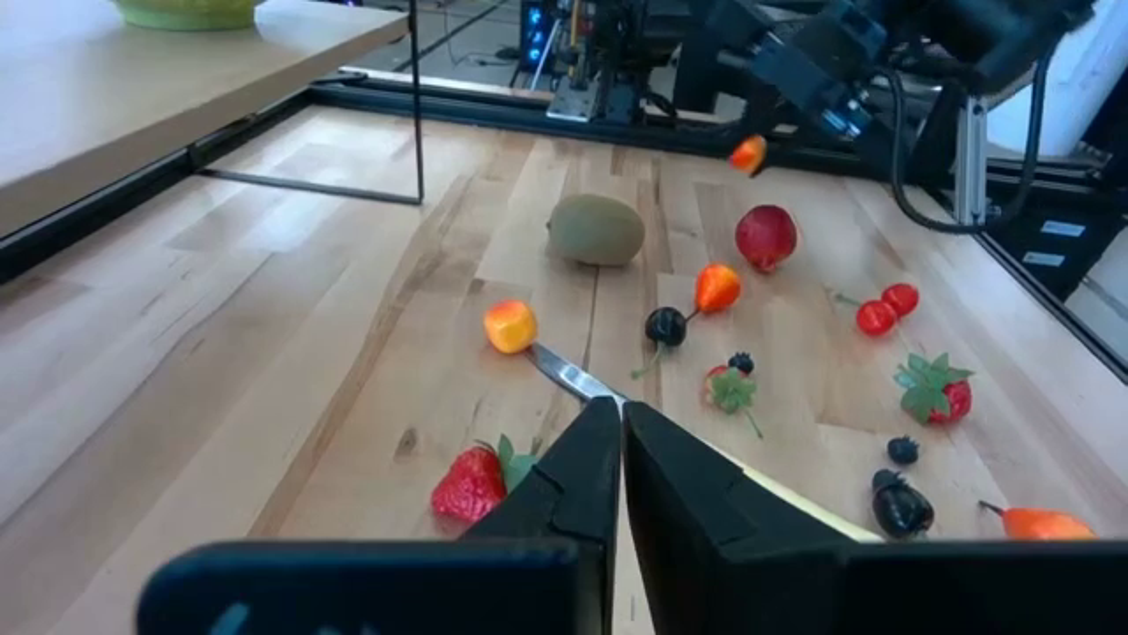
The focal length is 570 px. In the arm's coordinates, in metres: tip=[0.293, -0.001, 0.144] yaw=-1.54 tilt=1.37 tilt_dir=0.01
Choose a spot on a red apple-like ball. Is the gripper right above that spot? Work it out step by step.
Red apple-like ball: at (765, 228)
Going straight down, the gripper lands: below the picture
Error right in the picture ≈ 0.150 m
Error up in the picture ≈ 0.332 m
Picture right, in the arm's axes = (cos(yaw), sin(yaw)) = (cos(-1.54), sin(-1.54)) = (0.031, -1.000)
Picture up, in the arm's axes = (-sin(yaw), cos(yaw)) = (1.000, 0.031)
Move = error right * picture right + error up * picture up = 0.150 * (0.031, -1.000) + 0.332 * (1.000, 0.031) = (0.337, -0.140) m
Target = tip + move = (0.293, -0.001) + (0.337, -0.140) = (0.630, -0.141) m
Distance to move = sqrt(0.337^2 + (-0.140)^2) = 0.365 m
Lined up (within 0.02 m)? 0.365 >= 0.02, so no
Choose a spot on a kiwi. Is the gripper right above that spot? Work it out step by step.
Kiwi: at (596, 231)
Going straight down, the gripper lands: below the picture
Error right in the picture ≈ 0.018 m
Error up in the picture ≈ 0.305 m
Picture right, in the arm's axes = (cos(yaw), sin(yaw)) = (cos(-1.54), sin(-1.54)) = (0.031, -1.000)
Picture up, in the arm's axes = (-sin(yaw), cos(yaw)) = (1.000, 0.031)
Move = error right * picture right + error up * picture up = 0.018 * (0.031, -1.000) + 0.305 * (1.000, 0.031) = (0.306, -0.009) m
Target = tip + move = (0.293, -0.001) + (0.306, -0.009) = (0.599, -0.010) m
Distance to move = sqrt(0.306^2 + (-0.009)^2) = 0.306 m
Lined up (within 0.02 m)? 0.306 >= 0.02, so no
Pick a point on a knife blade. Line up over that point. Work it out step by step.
Knife blade: at (566, 373)
Going straight down, the gripper lands: below the picture
Error right in the picture ≈ 0.002 m
Error up in the picture ≈ 0.182 m
Picture right, in the arm's axes = (cos(yaw), sin(yaw)) = (cos(-1.54), sin(-1.54)) = (0.031, -1.000)
Picture up, in the arm's axes = (-sin(yaw), cos(yaw)) = (1.000, 0.031)
Move = error right * picture right + error up * picture up = 0.002 * (0.031, -1.000) + 0.182 * (1.000, 0.031) = (0.182, 0.004) m
Target = tip + move = (0.293, -0.001) + (0.182, 0.004) = (0.475, 0.003) m
Distance to move = sqrt(0.182^2 + 0.004^2) = 0.182 m
Already lined up (within 0.02 m)? 0.182 >= 0.02, so no
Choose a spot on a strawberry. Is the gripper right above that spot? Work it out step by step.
Strawberry: at (935, 381)
Going straight down, the gripper lands: below the picture
Error right in the picture ≈ 0.211 m
Error up in the picture ≈ 0.176 m
Picture right, in the arm's axes = (cos(yaw), sin(yaw)) = (cos(-1.54), sin(-1.54)) = (0.031, -1.000)
Picture up, in the arm's axes = (-sin(yaw), cos(yaw)) = (1.000, 0.031)
Move = error right * picture right + error up * picture up = 0.211 * (0.031, -1.000) + 0.176 * (1.000, 0.031) = (0.183, -0.206) m
Target = tip + move = (0.293, -0.001) + (0.183, -0.206) = (0.476, -0.207) m
Distance to move = sqrt(0.183^2 + (-0.206)^2) = 0.276 m
Lined up (within 0.02 m)? 0.276 >= 0.02, so no
